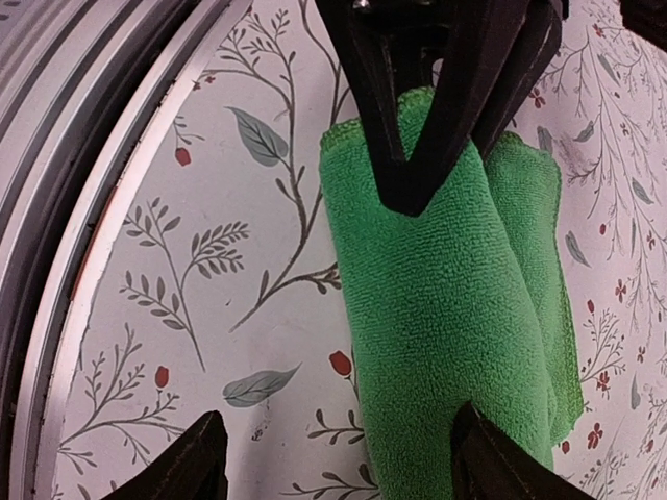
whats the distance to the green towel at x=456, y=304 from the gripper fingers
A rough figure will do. 5 cm
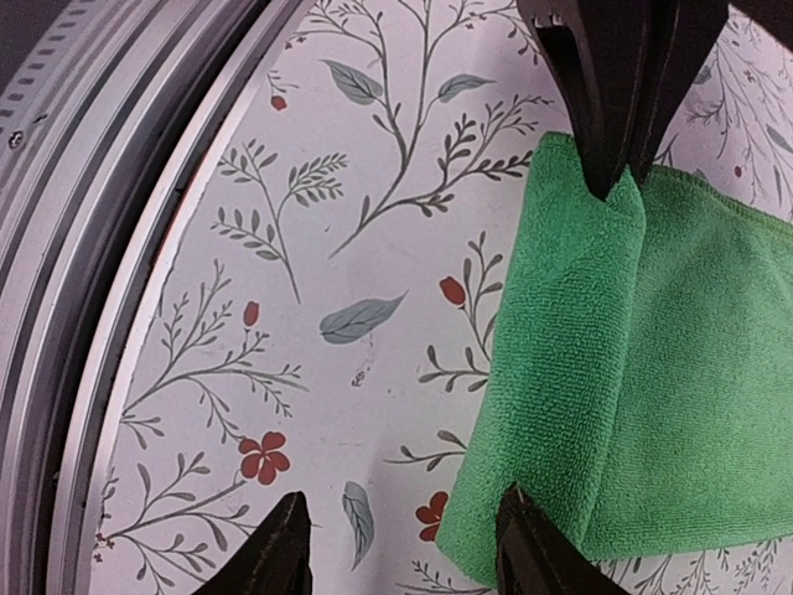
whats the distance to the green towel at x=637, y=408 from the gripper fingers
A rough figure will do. 9 cm
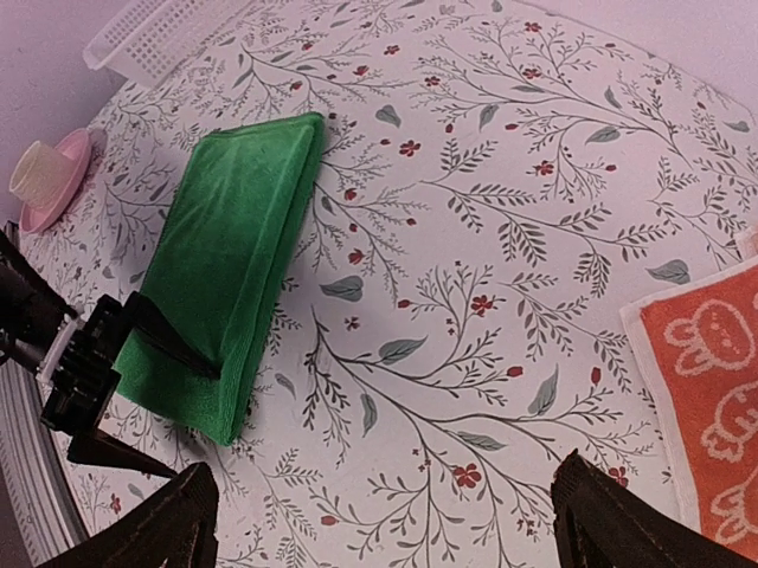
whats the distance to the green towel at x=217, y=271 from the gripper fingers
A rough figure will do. 26 cm
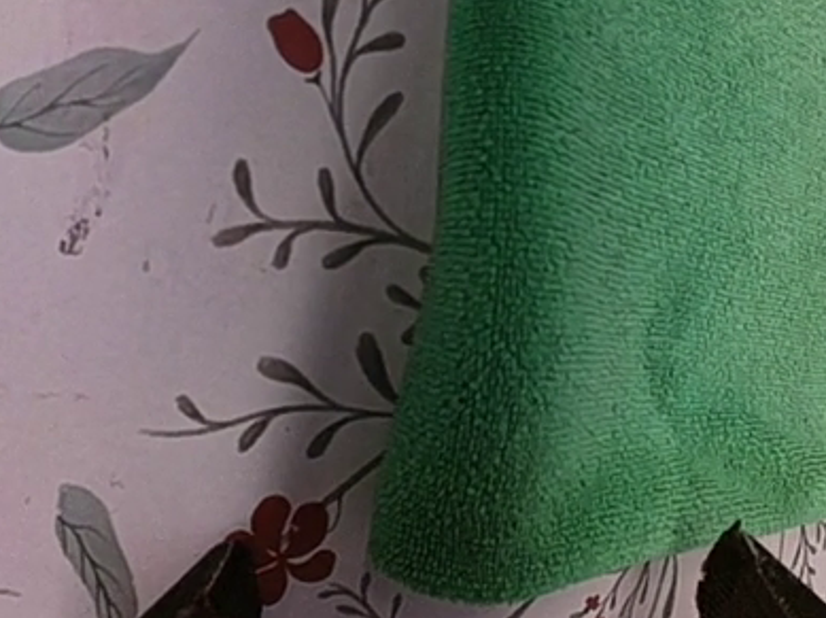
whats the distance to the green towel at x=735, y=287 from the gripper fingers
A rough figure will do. 7 cm
